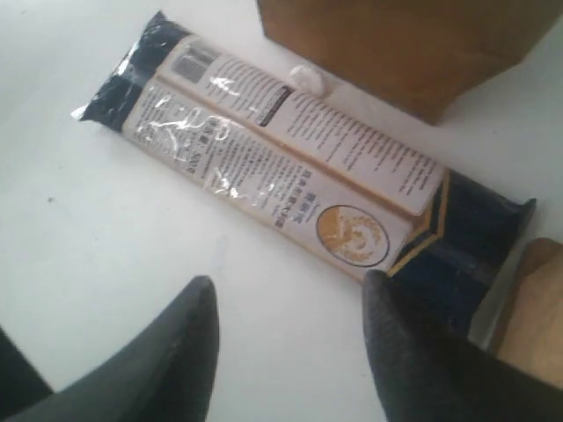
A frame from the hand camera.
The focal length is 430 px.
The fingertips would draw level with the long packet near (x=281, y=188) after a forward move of 158mm.
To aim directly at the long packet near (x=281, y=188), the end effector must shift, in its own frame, down.
